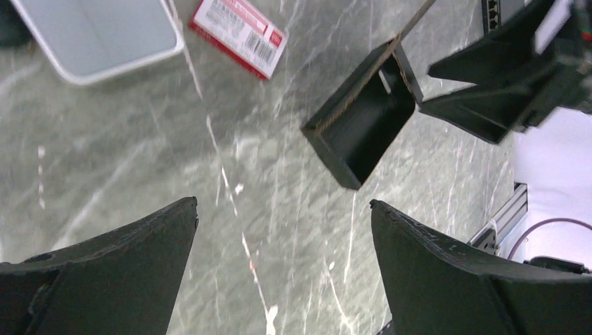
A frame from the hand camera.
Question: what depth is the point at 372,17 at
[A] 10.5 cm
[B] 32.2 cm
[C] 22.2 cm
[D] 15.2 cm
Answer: [B]

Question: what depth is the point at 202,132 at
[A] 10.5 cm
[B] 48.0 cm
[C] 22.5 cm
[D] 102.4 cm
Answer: [C]

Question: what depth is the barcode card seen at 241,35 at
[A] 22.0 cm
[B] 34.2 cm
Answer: [A]

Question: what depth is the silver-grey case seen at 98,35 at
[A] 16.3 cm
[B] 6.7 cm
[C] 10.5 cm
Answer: [A]

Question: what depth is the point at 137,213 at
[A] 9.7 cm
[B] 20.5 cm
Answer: [B]

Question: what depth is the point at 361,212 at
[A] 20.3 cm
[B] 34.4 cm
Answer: [B]

